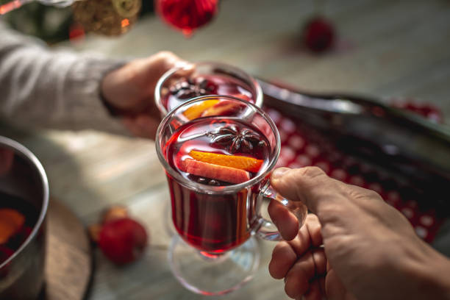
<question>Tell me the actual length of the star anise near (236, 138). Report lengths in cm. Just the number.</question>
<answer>3.6</answer>
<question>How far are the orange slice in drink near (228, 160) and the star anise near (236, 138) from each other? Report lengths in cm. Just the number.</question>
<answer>2.1</answer>
